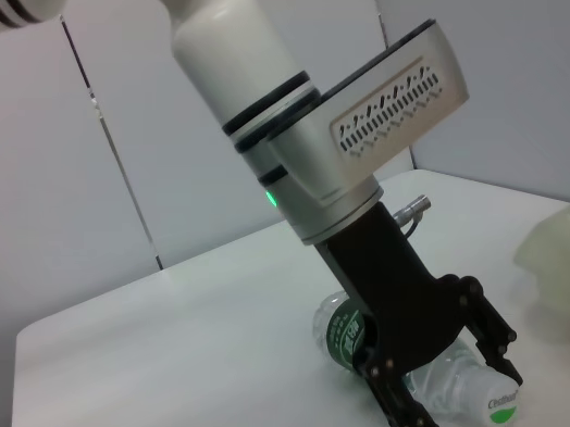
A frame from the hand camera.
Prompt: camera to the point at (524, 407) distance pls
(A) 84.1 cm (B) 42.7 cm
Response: (B)

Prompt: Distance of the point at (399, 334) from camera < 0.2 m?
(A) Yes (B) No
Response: (B)

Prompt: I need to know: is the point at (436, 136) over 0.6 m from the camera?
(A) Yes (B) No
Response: (A)

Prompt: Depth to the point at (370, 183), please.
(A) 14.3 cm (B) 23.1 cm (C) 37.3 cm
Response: (C)

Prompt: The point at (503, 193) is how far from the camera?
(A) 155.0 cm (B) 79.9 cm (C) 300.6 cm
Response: (B)

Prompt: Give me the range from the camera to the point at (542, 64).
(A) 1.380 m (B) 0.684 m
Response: (B)

